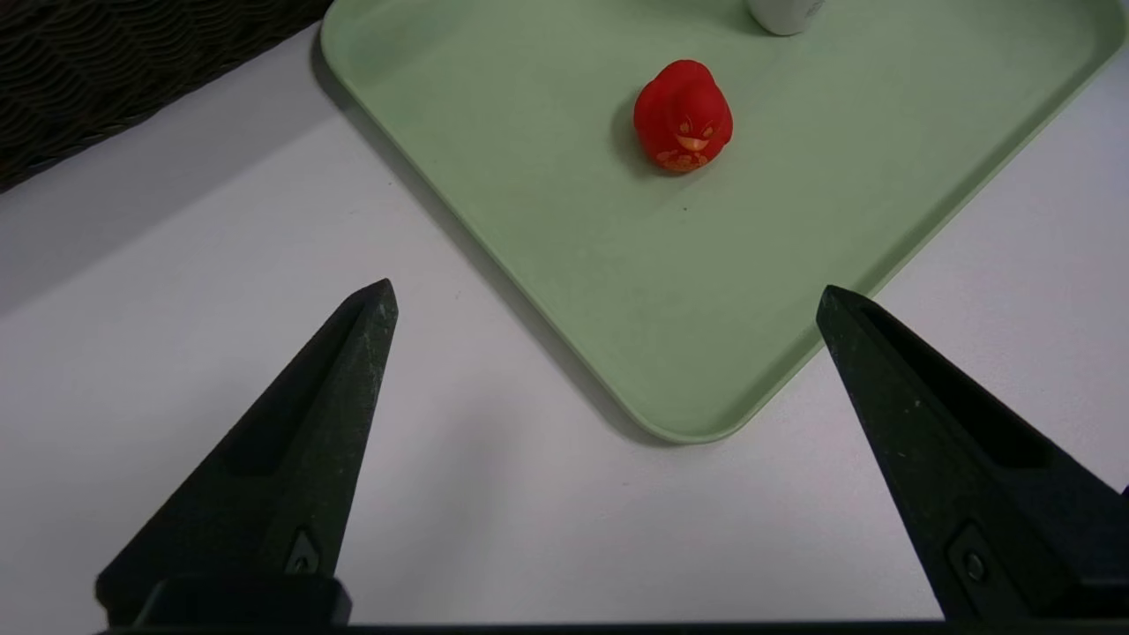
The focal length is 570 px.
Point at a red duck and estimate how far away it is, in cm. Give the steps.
Pixel: (684, 120)
Opposite edges: (659, 73), (704, 164)
Size in the image = √((704 − 659)² + (164 − 73)²) = 102 px
Real size ≈ 4.6 cm
Depth = focal length × real size ÷ size in the image = 570 × 4.6 ÷ 102 = 25.7 cm
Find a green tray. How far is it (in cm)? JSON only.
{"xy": [672, 267], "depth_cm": 26.0}
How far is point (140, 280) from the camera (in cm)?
23.6
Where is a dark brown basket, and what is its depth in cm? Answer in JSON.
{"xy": [103, 58], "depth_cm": 20.9}
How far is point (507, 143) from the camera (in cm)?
26.9
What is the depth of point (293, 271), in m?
0.243
